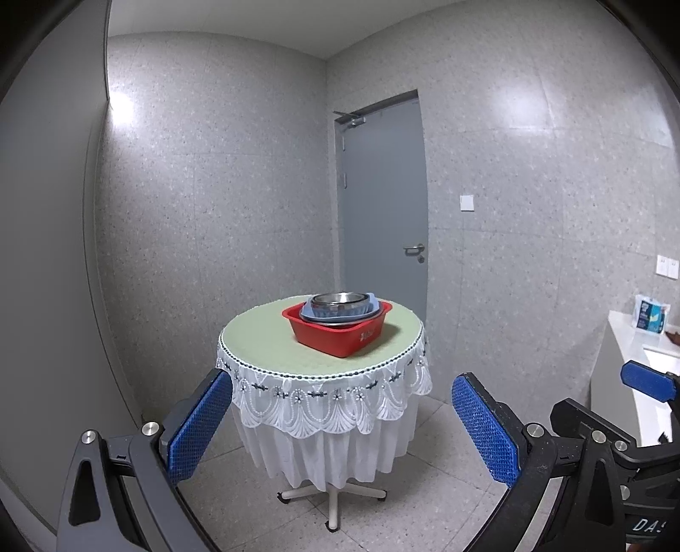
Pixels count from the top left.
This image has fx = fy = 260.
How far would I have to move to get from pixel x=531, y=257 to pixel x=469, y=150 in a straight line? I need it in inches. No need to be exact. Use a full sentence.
The 3D distance between pixel x=531, y=257 and pixel x=469, y=150 comes to 28 in.
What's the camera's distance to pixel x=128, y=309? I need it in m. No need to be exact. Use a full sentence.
From the viewpoint of this photo, pixel x=128, y=309 is 1.27 m away.
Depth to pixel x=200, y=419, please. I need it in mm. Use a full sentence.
Pixel x=200, y=419 has a depth from the camera of 79 mm.
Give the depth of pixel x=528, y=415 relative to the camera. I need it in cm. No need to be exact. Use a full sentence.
Pixel x=528, y=415 lies at roughly 122 cm from the camera.
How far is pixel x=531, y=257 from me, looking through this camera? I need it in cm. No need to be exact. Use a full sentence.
The estimated depth of pixel x=531, y=257 from the camera is 115 cm.
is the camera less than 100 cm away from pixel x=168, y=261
No
